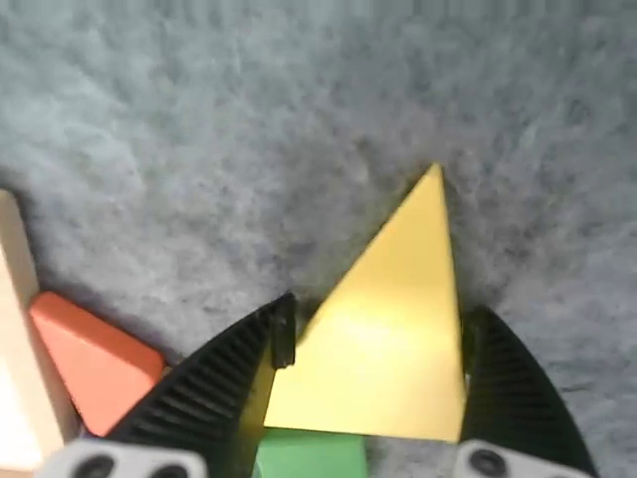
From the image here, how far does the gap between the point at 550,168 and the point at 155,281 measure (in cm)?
9.5

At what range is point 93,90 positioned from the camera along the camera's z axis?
9.0cm

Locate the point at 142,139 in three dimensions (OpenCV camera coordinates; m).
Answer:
(-0.036, -0.020, 0.095)

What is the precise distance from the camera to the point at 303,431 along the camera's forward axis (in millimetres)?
135

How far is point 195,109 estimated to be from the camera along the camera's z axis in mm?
91

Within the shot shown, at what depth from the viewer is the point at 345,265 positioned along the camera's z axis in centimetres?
10.8

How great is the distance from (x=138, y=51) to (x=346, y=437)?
0.114 metres

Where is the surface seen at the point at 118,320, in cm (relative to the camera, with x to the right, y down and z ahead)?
(-5.3, 2.3, 12.3)

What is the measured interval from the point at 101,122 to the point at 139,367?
0.212 feet

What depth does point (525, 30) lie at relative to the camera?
8.0 cm

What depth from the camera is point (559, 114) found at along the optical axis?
0.087 metres

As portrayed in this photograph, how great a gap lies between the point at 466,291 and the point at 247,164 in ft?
0.198

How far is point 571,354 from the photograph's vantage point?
4.68 inches

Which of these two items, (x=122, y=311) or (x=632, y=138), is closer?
(x=632, y=138)

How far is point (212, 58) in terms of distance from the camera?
8.6 cm

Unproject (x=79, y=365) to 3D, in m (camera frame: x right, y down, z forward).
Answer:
(-0.063, 0.035, 0.122)

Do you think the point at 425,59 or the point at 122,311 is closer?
the point at 425,59

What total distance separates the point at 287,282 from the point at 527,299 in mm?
59

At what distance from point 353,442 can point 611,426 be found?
0.250 ft

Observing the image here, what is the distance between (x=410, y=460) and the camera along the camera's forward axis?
14.8 centimetres

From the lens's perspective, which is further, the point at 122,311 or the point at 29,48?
the point at 122,311
